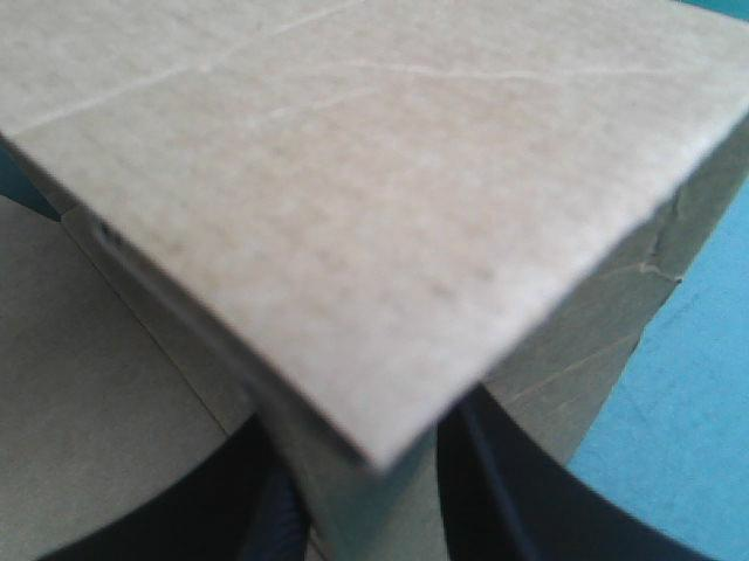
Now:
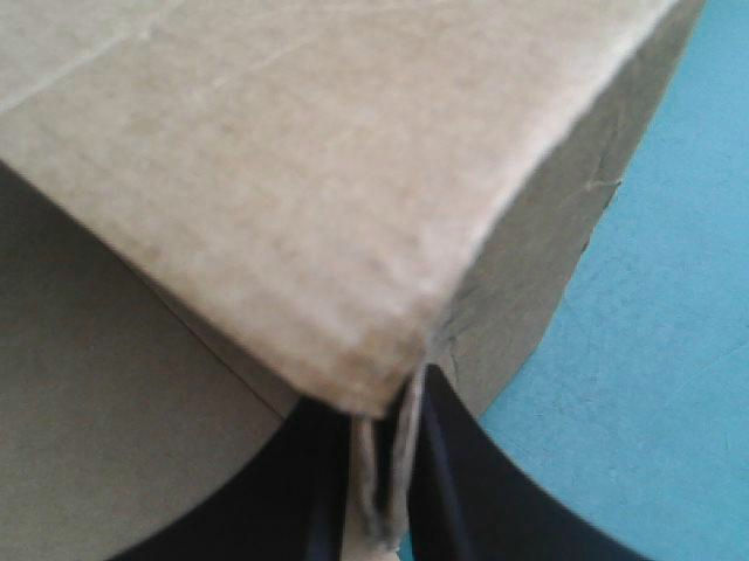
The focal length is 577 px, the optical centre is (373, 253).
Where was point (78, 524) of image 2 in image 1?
out of view
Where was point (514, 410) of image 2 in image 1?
hidden
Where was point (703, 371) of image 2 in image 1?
out of view
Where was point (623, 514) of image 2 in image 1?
out of view
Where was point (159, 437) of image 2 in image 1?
hidden
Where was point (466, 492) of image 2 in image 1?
on the gripper
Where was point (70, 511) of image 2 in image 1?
out of view
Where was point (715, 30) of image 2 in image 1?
out of view
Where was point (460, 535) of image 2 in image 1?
on the gripper
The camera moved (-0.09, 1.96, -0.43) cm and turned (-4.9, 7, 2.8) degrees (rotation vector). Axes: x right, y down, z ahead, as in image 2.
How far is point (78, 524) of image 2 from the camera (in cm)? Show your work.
In image 1: out of view, so can't triangulate
Depth by eye: about 21.8 cm
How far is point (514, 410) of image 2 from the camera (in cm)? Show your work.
In image 1: hidden, so can't triangulate
Depth by eye: about 23.7 cm
